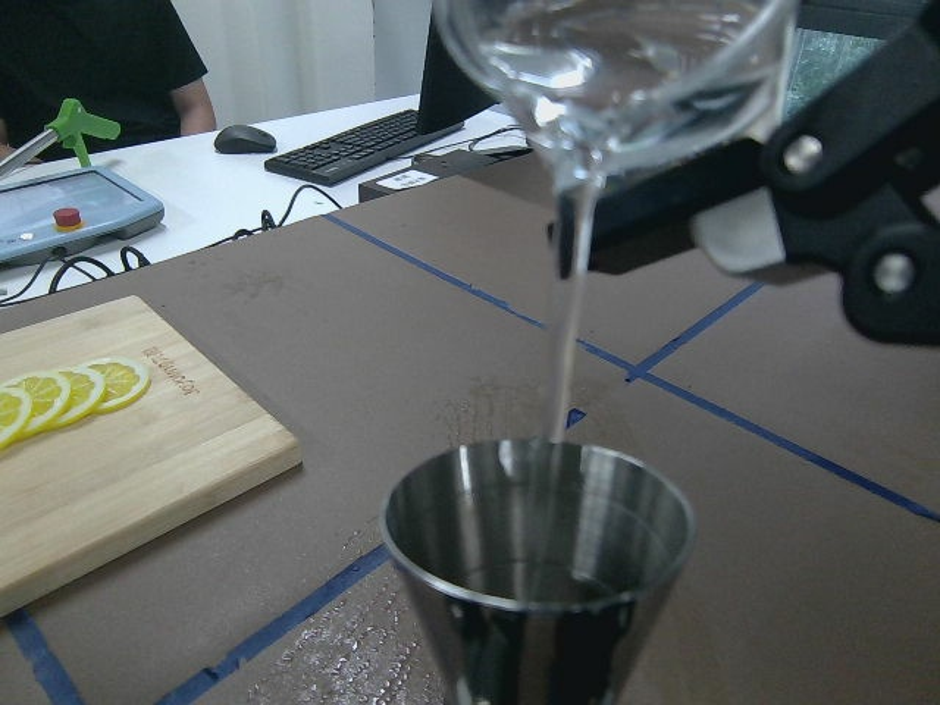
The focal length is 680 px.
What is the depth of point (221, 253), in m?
0.649
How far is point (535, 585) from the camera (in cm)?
14.1
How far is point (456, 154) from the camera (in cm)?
105.3
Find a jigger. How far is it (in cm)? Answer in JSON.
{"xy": [539, 551], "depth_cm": 14.0}
